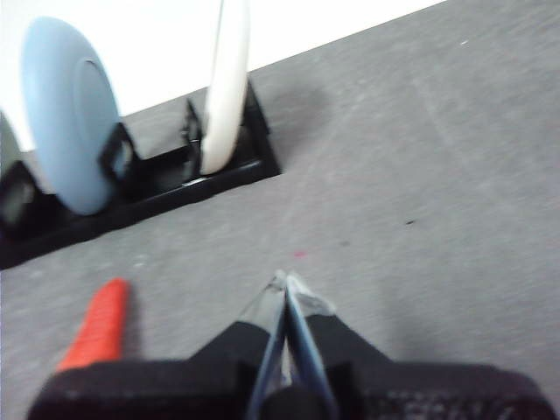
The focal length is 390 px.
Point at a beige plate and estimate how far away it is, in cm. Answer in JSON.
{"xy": [226, 83], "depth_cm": 34.0}
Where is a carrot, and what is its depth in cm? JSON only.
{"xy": [99, 326], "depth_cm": 29.6}
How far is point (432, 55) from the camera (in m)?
0.544
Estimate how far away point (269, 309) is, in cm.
10.4
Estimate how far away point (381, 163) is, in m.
0.380
